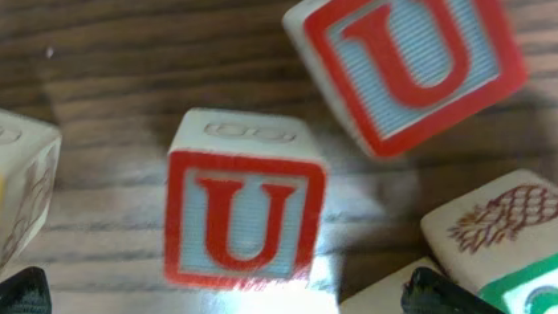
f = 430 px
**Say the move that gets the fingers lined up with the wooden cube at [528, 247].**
The end effector points straight at the wooden cube at [528, 247] after shifting 65 mm right and 13 mm up.

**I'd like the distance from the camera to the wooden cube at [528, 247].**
Along the camera's viewing axis, the wooden cube at [528, 247] is 89 mm out.

